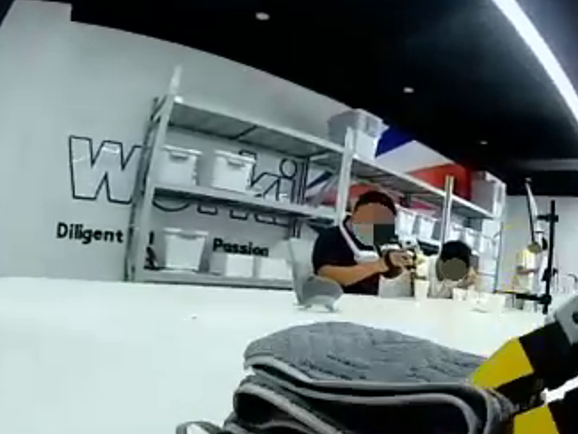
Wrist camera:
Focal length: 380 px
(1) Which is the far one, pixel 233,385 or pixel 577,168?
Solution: pixel 577,168
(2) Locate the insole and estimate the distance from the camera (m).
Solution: not in frame
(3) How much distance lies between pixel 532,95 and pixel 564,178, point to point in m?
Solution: 2.26 metres
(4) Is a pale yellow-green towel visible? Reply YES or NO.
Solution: NO
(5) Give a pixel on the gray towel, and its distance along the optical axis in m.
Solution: 374,409, 0.15 metres
